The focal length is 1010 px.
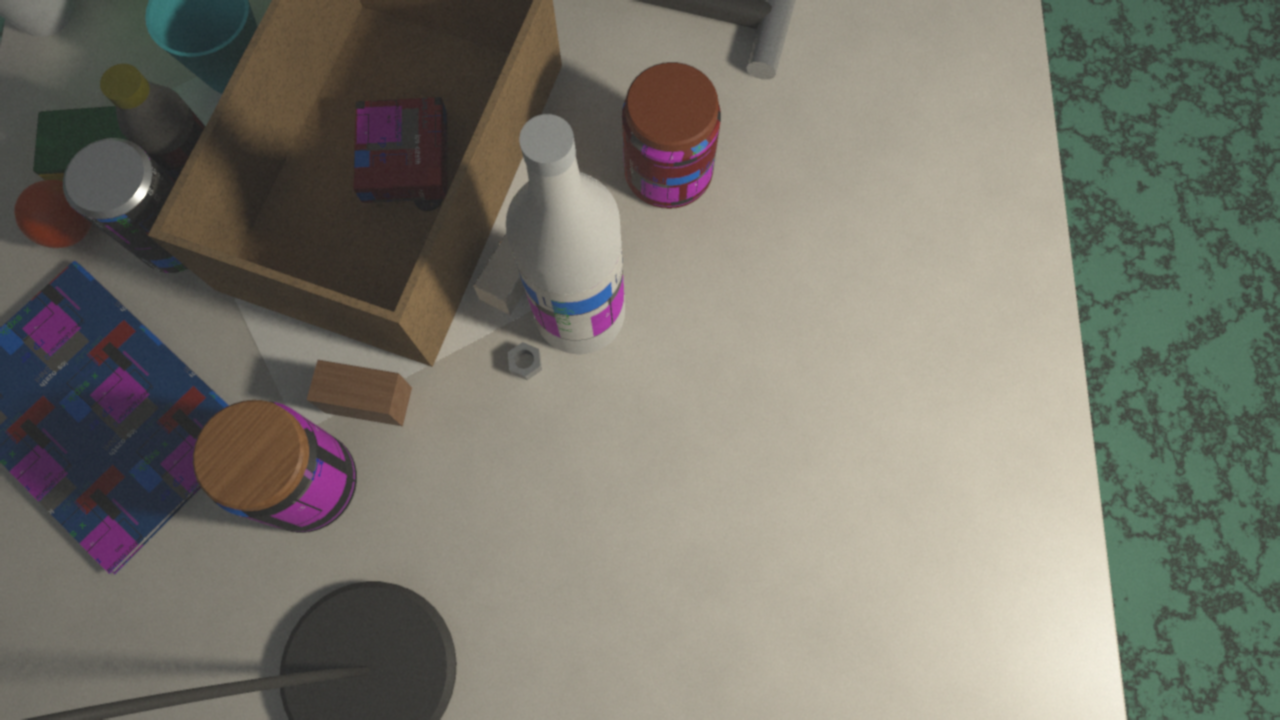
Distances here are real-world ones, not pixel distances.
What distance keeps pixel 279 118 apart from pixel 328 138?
50mm

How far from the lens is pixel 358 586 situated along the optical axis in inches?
30.48

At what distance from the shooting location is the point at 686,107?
0.772 meters

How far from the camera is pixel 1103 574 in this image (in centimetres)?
79.0

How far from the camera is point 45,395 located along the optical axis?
82.4cm

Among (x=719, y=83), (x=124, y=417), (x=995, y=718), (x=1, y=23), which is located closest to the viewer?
(x=995, y=718)

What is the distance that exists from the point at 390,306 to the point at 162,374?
0.628 ft

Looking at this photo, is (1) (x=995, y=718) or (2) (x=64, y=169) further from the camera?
(2) (x=64, y=169)

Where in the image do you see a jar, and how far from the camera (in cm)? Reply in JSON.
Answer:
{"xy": [274, 467], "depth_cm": 68.5}

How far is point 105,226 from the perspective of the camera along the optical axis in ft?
2.498

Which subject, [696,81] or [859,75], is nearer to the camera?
[696,81]

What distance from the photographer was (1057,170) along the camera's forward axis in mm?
884

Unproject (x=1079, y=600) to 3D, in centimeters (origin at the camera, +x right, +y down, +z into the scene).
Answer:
(34.1, 18.7, 78.5)

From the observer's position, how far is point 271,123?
0.842 meters

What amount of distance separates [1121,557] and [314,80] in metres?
1.398

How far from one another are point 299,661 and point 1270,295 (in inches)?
66.46

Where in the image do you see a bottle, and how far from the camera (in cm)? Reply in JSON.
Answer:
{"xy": [566, 242], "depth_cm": 63.8}

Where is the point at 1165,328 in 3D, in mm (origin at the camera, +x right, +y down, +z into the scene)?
(893, -54, 1718)

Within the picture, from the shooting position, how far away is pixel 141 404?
0.821 metres
